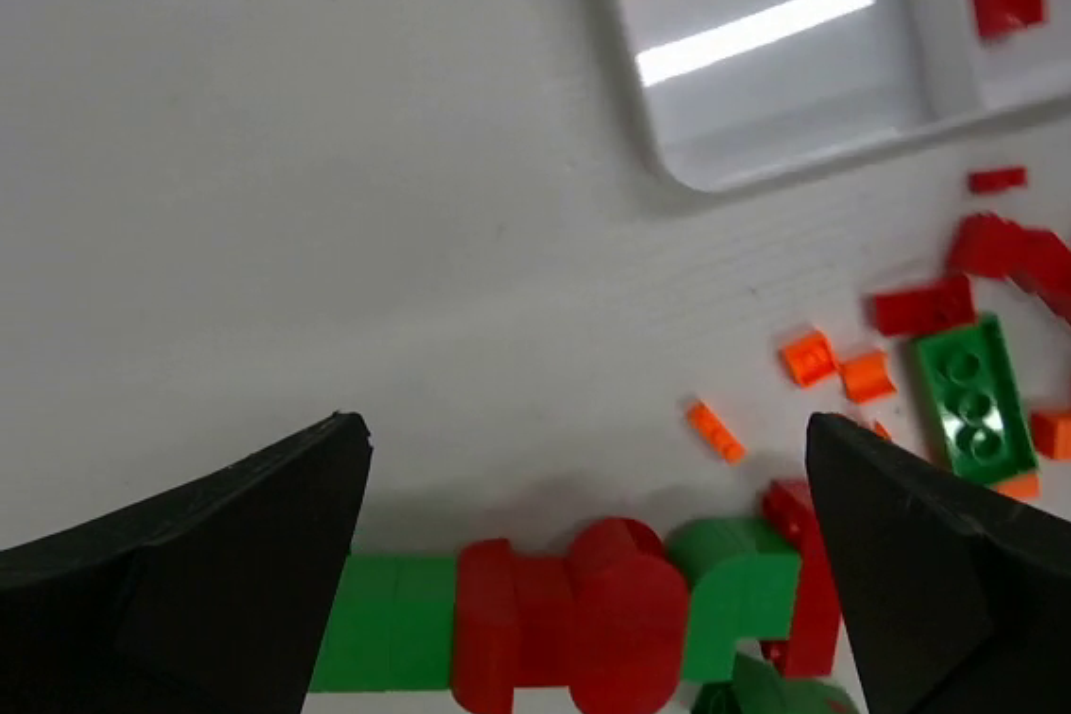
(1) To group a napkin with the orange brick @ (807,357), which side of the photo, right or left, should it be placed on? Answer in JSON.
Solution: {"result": "right"}
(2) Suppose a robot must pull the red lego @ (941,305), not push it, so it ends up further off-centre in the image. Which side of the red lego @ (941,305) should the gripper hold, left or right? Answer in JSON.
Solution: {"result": "right"}
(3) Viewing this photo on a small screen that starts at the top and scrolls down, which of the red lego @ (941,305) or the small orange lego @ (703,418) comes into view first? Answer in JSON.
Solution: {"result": "the red lego"}
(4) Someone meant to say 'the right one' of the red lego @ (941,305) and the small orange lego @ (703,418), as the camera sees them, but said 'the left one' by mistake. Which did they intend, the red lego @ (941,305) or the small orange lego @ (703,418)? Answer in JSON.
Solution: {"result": "the red lego"}
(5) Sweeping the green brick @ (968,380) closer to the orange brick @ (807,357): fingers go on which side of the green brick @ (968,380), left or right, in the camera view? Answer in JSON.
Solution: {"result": "right"}
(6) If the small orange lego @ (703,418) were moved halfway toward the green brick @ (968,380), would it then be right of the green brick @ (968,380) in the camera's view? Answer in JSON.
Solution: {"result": "no"}
